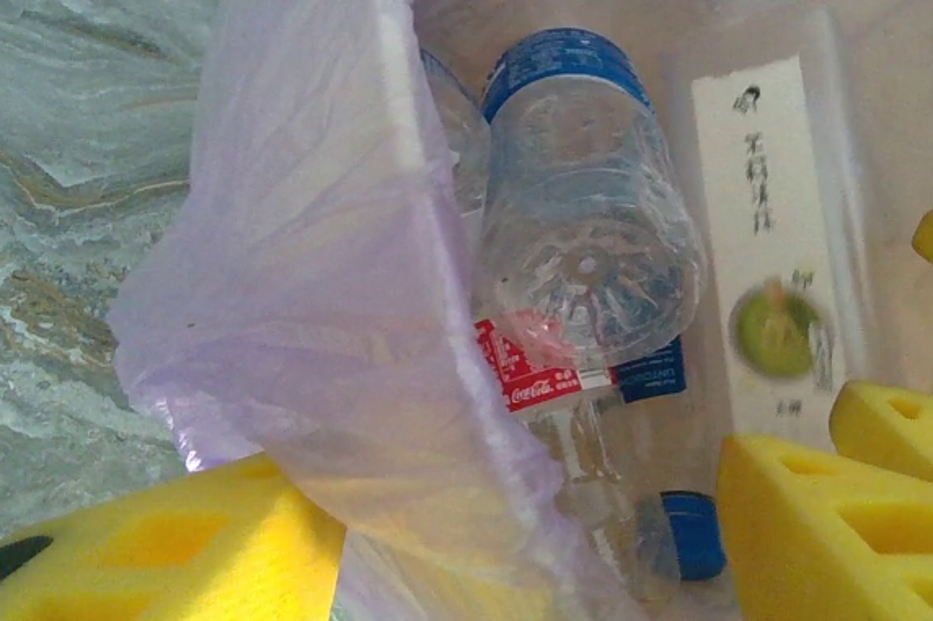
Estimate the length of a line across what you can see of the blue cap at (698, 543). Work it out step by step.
Actual size ≈ 3.2 cm
Endpoints: (686, 492), (707, 579)
Apparent size = √((707 - 686)² + (579 - 492)²) = 89 px
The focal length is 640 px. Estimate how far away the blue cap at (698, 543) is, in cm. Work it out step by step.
Distance = focal length × actual size / apparent size = 640 × 3.2 / 89 = 23.0 cm
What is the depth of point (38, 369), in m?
0.276
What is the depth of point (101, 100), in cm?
31.7
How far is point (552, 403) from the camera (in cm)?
20.2
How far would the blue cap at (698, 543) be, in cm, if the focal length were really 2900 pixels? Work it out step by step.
Distance = focal length × actual size / apparent size = 2900 × 3.2 / 89 = 104.3 cm
